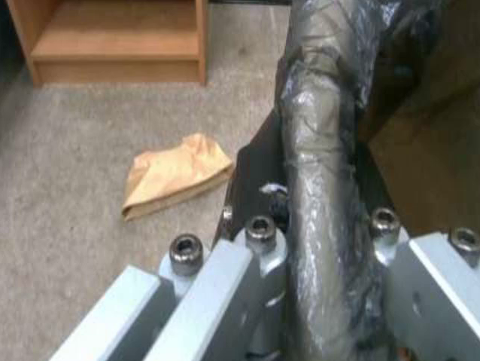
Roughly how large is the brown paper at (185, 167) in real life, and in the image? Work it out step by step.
True size ≈ 17.8 cm
Edge pixels: (125, 191), (225, 153)
Size in pixels = √((225 − 125)² + (191 − 153)²) = 107 px
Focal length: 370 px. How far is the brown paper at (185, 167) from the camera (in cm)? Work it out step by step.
Distance from the camera = focal length × true size / size in pixels = 370 × 17.8 / 107 = 61.6 cm
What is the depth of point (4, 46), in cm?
86.9
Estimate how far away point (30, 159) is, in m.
0.71
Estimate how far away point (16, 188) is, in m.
0.67
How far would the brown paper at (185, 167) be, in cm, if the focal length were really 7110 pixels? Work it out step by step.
Distance from the camera = focal length × true size / size in pixels = 7110 × 17.8 / 107 = 1182.8 cm
